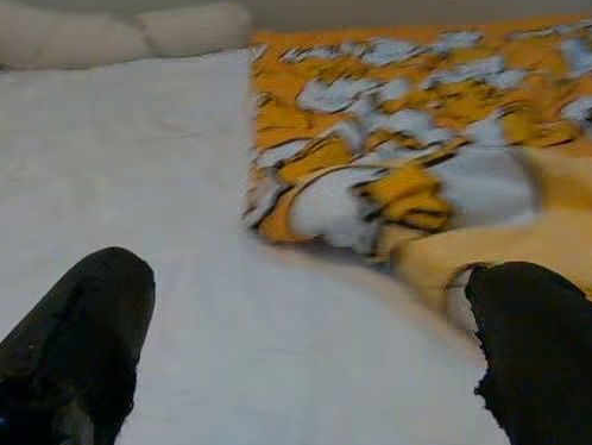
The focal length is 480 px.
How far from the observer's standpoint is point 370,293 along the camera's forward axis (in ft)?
1.277

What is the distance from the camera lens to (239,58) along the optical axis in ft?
3.518

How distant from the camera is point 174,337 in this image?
36.7 cm

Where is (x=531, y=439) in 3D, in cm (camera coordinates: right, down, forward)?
(3.9, 3.6, 8.1)

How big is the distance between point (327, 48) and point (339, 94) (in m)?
0.322

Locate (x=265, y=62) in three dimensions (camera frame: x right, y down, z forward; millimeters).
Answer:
(-65, -334, 1016)

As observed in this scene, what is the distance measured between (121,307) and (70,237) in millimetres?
464

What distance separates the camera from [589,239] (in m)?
0.351

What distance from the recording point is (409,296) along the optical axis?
38.1 centimetres

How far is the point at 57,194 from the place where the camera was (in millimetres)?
585

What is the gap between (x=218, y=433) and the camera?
0.982 feet

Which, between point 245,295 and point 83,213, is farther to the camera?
point 83,213

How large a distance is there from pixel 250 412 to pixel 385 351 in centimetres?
10.2

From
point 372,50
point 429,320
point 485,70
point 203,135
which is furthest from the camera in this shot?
point 372,50

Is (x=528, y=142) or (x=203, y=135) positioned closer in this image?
(x=528, y=142)

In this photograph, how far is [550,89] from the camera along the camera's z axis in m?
0.731

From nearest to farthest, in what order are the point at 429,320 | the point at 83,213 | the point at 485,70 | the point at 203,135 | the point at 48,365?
the point at 48,365 < the point at 429,320 < the point at 83,213 < the point at 203,135 < the point at 485,70

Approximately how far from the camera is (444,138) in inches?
23.69

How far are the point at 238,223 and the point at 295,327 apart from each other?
0.537ft

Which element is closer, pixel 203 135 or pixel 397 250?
pixel 397 250

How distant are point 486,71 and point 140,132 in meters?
0.591

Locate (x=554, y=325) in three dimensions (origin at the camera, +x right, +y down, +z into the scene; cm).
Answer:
(4.0, 1.6, 7.7)
